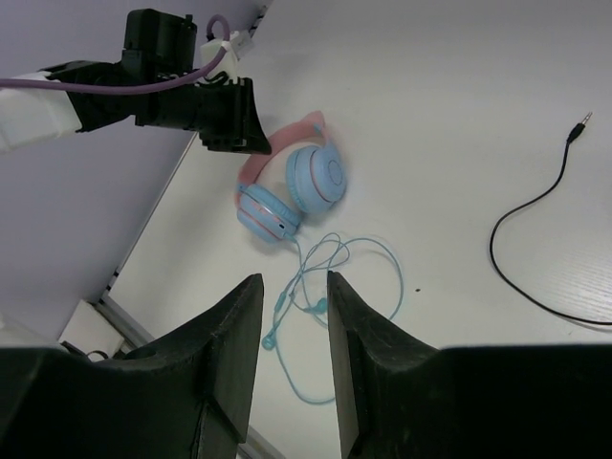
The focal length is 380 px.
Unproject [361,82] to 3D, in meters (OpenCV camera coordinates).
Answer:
(0.081, -0.225, 0.566)

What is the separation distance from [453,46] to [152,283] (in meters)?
0.590

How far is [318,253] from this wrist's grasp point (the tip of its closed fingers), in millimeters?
342

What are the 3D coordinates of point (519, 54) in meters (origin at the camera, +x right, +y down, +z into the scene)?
(0.253, -0.212, 0.447)

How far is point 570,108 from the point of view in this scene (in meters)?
0.392

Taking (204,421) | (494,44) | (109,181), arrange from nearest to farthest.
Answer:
(204,421) → (494,44) → (109,181)

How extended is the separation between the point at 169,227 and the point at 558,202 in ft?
1.921

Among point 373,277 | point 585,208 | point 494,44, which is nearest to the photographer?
point 585,208

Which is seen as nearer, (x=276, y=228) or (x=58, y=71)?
(x=58, y=71)

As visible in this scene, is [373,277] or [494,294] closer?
[494,294]

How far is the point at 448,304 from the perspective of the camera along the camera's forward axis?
38.3 cm

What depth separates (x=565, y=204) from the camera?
0.361 metres

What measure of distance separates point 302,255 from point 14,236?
19.82 inches

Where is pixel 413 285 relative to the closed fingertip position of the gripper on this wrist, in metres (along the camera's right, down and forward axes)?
(0.120, 0.039, 0.261)

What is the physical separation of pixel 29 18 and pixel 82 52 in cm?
7.8

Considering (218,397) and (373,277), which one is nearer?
(218,397)

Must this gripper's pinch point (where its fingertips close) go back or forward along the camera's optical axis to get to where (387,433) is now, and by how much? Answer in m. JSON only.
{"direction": "back", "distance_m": 0.096}

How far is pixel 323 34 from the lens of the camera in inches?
25.85

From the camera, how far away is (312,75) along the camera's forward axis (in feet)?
2.073

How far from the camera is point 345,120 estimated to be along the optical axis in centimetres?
55.5

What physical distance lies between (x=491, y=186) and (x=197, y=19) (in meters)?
0.671

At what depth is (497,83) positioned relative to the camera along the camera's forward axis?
44.8 cm

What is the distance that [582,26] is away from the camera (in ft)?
1.374

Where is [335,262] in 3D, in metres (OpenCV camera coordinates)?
(0.034, 0.038, 0.472)

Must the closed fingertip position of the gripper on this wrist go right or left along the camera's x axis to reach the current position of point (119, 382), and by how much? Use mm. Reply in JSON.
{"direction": "left", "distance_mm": 17}

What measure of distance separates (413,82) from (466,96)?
8.1 cm

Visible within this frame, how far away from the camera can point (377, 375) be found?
0.138 ft
